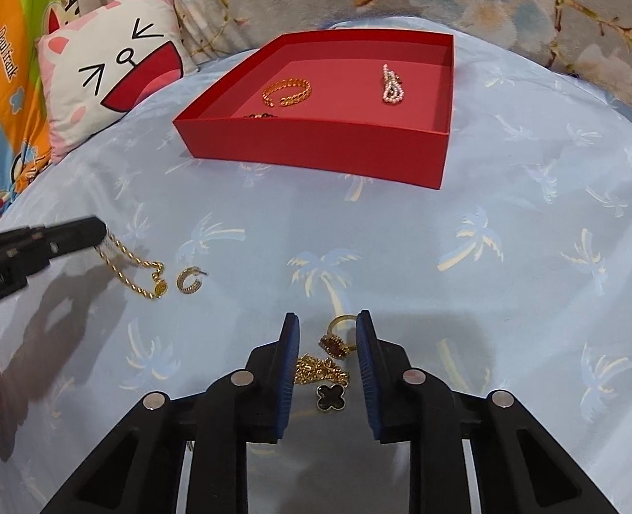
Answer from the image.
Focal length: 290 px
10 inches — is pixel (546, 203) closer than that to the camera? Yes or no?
Yes.
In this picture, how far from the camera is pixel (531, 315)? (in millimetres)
Approx. 124 millimetres.
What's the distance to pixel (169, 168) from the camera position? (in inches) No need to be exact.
Approx. 11 inches.
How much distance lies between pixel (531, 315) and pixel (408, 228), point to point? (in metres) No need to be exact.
Approx. 0.09 metres.
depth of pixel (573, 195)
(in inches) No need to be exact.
Approx. 7 inches.
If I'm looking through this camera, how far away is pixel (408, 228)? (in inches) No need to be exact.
Approx. 7 inches.
